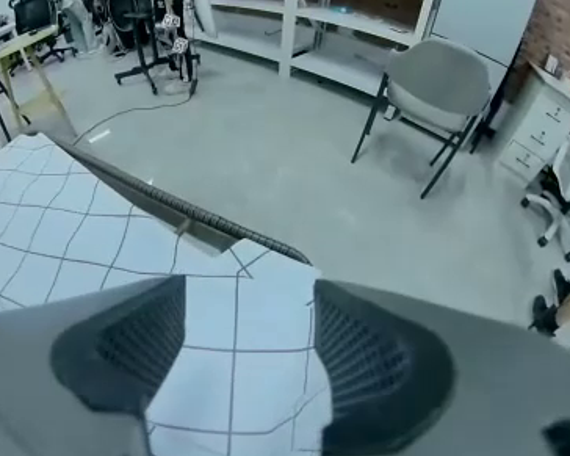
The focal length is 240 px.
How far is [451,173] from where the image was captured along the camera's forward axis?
1359mm

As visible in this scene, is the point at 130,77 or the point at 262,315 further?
the point at 130,77

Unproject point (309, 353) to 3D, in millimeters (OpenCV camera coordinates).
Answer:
(24, 116, 216)

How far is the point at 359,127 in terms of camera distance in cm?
149.1

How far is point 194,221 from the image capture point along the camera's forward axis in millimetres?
284

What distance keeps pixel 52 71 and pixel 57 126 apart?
67.91 inches

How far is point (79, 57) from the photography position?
1.88 metres

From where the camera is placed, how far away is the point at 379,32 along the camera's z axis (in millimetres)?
1161

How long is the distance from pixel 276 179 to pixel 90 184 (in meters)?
0.95

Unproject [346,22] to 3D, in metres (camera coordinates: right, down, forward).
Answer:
(0.482, -1.364, 1.221)

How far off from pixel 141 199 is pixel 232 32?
9.017 feet

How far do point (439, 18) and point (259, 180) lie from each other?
4.725 feet

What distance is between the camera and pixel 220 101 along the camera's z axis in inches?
58.97

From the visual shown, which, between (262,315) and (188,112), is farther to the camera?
(188,112)

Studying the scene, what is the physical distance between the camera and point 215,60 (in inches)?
74.36

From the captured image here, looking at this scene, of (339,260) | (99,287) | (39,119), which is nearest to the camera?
(99,287)

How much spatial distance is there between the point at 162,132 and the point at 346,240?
1.23 meters

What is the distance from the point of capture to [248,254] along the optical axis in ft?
0.84

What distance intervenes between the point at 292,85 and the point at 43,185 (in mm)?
1899

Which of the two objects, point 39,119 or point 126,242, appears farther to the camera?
point 39,119

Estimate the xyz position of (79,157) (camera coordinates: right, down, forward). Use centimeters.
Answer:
(-34.4, -10.1, 29.6)

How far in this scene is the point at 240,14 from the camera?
6.598 ft

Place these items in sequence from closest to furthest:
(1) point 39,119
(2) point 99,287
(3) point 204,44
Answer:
(2) point 99,287 → (1) point 39,119 → (3) point 204,44
